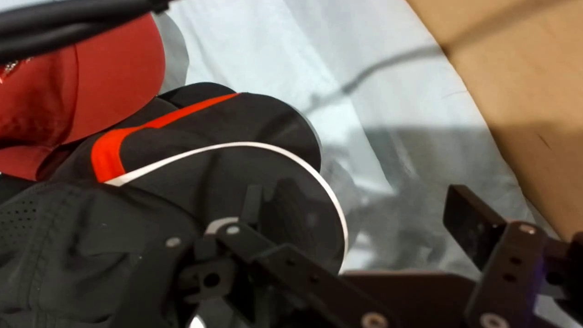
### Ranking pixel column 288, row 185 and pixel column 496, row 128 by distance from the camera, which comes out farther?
pixel column 496, row 128

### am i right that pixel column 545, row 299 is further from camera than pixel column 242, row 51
No

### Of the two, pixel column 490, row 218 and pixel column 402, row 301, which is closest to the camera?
pixel column 402, row 301

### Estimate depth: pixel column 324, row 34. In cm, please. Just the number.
34.7

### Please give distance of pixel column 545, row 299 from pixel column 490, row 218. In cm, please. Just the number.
23.7

